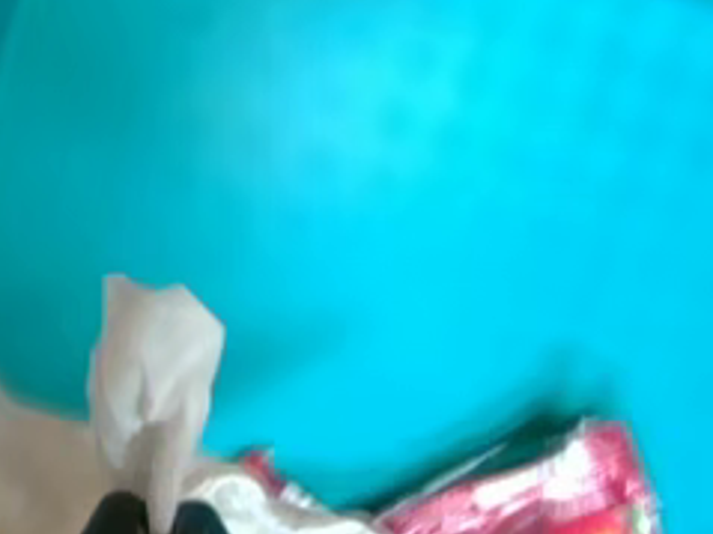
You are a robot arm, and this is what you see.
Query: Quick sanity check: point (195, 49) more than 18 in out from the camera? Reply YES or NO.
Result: NO
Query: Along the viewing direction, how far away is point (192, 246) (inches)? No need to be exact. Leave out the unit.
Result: 11
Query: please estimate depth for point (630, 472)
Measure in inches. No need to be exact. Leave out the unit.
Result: 12
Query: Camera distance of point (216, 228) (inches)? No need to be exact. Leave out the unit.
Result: 11
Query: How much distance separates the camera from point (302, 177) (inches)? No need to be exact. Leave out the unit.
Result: 11
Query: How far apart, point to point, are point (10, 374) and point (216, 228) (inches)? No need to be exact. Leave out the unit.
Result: 3
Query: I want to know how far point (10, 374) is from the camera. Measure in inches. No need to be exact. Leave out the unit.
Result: 11
